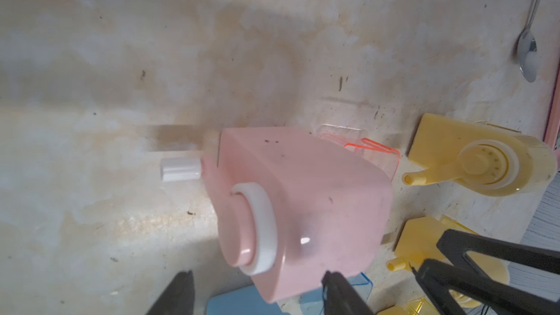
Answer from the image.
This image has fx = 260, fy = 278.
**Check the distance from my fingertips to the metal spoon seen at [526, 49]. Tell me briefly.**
390 millimetres, roughly.

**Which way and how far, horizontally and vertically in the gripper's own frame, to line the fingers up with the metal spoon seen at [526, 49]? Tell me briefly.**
Go 312 millimetres to the right and 34 millimetres up.

